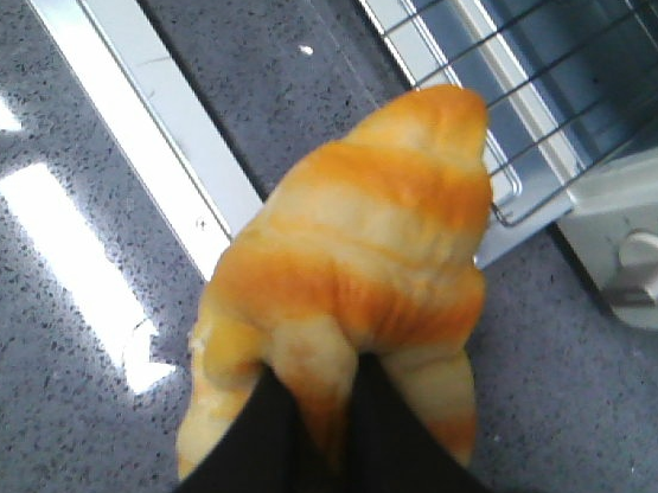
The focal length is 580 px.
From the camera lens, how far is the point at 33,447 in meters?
0.260

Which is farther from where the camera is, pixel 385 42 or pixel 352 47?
pixel 352 47

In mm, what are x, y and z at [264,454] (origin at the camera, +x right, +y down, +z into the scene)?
(-9, 28, 78)

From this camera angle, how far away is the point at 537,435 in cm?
30.8

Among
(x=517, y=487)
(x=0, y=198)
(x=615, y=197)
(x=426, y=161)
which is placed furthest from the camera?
(x=517, y=487)

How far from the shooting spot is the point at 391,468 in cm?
7.5

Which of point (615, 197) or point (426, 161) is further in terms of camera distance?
point (615, 197)

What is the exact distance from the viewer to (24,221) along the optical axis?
10.51 inches

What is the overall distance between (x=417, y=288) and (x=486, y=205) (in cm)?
2.5

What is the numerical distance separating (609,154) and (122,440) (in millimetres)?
263

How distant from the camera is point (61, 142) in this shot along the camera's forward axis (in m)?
0.274

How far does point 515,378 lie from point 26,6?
0.306m

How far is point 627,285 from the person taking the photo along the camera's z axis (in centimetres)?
24.8

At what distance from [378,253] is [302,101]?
0.680 ft

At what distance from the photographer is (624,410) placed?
318 mm

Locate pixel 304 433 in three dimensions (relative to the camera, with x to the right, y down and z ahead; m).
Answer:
(-0.004, 0.030, 0.093)

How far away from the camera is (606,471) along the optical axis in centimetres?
31.3

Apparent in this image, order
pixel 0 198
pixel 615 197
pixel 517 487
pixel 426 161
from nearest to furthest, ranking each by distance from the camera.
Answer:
pixel 426 161
pixel 615 197
pixel 0 198
pixel 517 487

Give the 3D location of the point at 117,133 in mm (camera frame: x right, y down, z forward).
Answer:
(-91, -49, 250)

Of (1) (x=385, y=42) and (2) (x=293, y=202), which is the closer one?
(2) (x=293, y=202)

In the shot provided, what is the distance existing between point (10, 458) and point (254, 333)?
21.2 centimetres

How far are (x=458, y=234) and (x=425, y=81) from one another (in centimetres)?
17.5

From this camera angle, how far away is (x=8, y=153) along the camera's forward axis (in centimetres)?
27.0
